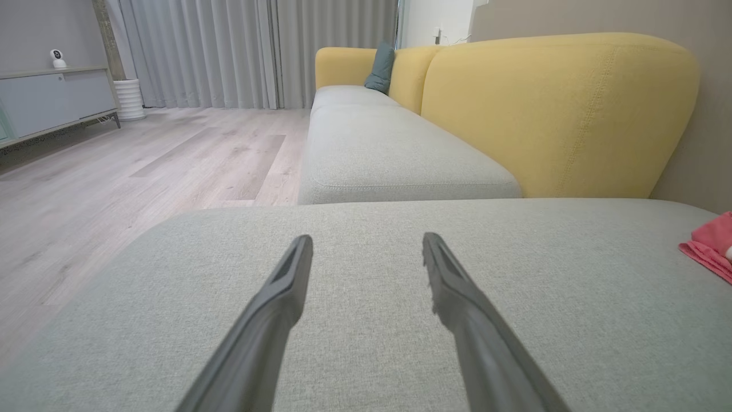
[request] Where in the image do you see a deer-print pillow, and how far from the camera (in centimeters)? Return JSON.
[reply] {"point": null, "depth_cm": null}
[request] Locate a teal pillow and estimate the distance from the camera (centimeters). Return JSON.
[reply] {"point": [380, 67], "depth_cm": 227.5}
